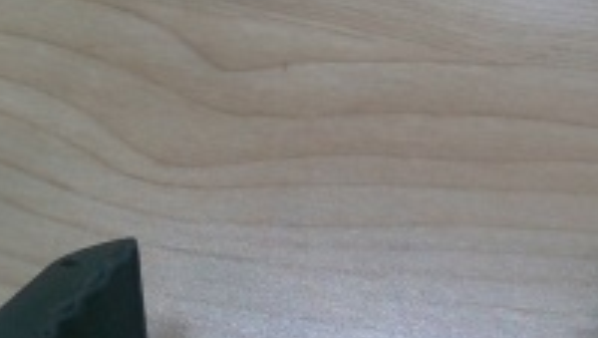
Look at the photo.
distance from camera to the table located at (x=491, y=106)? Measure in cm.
The table located at (x=491, y=106) sits 12.9 centimeters from the camera.
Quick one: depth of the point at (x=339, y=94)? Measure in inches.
The distance between the lens and the point at (x=339, y=94) is 5.2 inches.
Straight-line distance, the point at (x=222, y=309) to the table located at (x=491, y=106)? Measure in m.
In the real scene, the point at (x=222, y=309) and the table located at (x=491, y=106) are separated by 0.066 meters, point to point.
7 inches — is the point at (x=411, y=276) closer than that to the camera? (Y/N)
Y
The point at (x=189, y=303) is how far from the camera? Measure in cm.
The point at (x=189, y=303) appears at a camera distance of 10.9 centimeters.
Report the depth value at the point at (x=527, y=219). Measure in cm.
The distance between the lens and the point at (x=527, y=219) is 11.4 centimeters.
